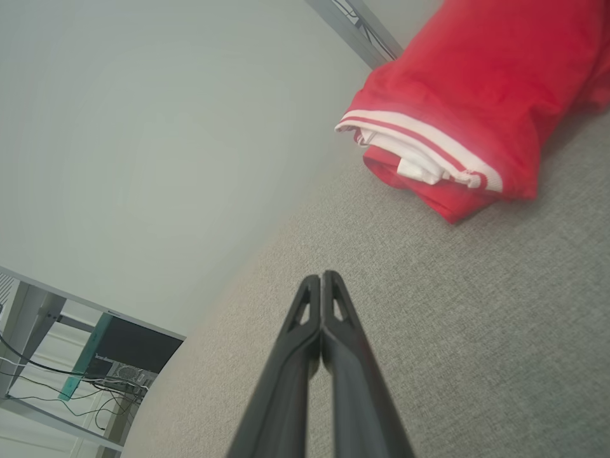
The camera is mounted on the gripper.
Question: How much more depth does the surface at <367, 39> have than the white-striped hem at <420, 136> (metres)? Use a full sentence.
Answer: How much farther the surface at <367, 39> is than the white-striped hem at <420, 136> from the camera: 0.455 meters.

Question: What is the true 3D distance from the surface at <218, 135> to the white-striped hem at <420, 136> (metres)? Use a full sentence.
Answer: The 3D distance between the surface at <218, 135> and the white-striped hem at <420, 136> comes to 0.596 meters.

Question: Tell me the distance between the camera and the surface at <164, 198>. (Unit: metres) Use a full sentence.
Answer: The surface at <164, 198> has a depth from the camera of 0.763 meters.

